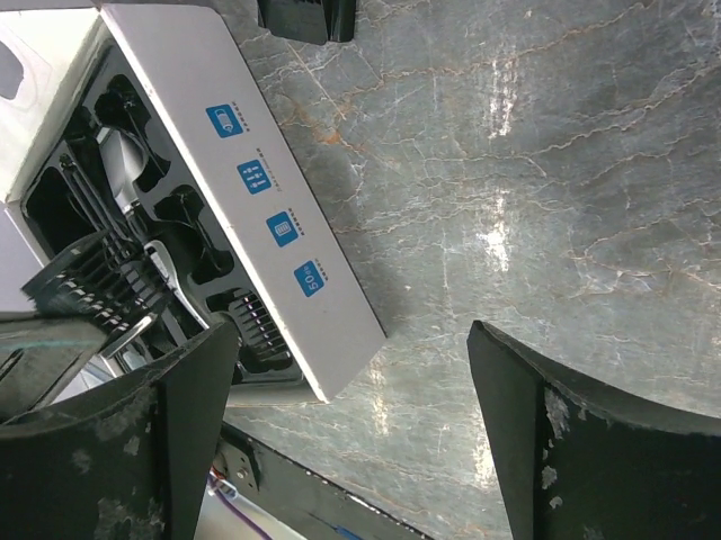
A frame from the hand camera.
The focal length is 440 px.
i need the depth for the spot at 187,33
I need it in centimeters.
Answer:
20.9 cm.
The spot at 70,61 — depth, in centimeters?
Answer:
21.5 cm.
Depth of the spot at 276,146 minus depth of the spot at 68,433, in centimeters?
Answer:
17.0 cm.
